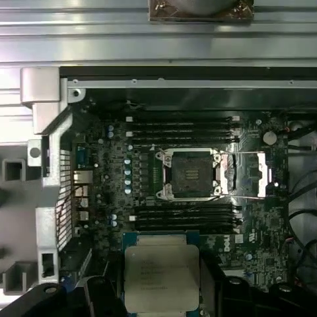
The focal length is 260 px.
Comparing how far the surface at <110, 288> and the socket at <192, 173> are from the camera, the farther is the socket at <192, 173>.
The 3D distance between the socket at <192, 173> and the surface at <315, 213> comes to 200 millimeters.
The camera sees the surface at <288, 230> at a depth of 391 millimeters.
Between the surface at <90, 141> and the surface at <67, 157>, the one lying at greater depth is the surface at <90, 141>.
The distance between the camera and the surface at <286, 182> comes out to 391 millimeters.
